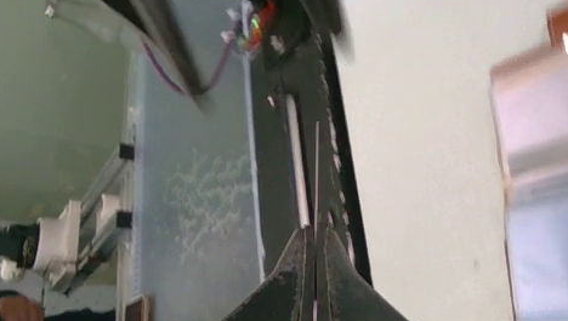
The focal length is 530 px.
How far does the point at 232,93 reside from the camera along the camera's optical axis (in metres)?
0.605

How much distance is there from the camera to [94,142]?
1731 mm

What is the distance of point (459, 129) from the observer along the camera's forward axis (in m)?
0.318

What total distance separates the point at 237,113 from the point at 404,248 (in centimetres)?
29.8

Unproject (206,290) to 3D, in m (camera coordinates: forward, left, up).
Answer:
(0.570, 0.082, -0.141)

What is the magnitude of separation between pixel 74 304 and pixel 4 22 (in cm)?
73.0

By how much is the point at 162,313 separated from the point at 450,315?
1.509 feet

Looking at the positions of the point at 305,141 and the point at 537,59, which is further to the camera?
the point at 305,141

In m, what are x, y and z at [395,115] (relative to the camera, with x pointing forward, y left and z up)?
(0.370, -0.080, 0.032)

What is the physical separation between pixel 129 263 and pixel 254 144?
1.278 feet

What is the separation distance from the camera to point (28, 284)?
43.72 inches

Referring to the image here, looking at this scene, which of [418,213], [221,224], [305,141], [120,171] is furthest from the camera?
[120,171]

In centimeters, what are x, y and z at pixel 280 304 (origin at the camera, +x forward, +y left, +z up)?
(9.0, 0.0, -2.5)

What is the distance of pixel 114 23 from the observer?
35.07 inches

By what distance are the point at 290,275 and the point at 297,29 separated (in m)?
0.417

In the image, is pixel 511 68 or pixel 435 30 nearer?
pixel 511 68

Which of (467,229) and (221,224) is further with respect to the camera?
(221,224)

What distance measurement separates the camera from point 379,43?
402 mm

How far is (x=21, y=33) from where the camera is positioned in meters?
1.378

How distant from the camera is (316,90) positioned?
46.1cm

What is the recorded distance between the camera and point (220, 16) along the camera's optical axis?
0.687 meters

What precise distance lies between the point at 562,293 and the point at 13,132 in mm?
1699

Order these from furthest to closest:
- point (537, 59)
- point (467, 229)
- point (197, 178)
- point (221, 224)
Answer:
point (197, 178) → point (221, 224) → point (467, 229) → point (537, 59)
